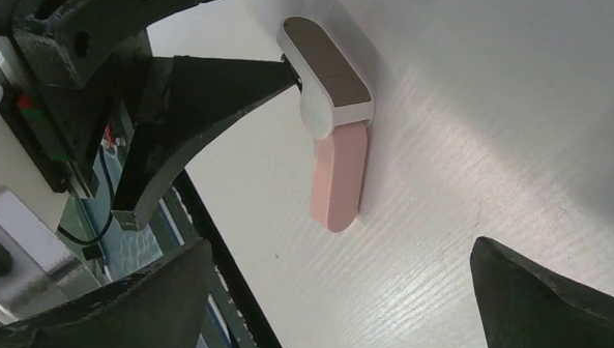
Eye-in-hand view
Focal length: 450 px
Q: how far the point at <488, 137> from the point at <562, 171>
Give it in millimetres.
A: 31 millimetres
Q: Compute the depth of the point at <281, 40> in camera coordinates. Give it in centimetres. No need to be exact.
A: 22 centimetres
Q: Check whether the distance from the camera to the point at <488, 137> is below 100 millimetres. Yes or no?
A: no
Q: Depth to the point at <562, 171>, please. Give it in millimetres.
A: 149 millimetres
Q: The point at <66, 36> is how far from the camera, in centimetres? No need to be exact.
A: 13 centimetres
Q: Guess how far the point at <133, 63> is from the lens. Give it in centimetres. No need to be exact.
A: 22 centimetres
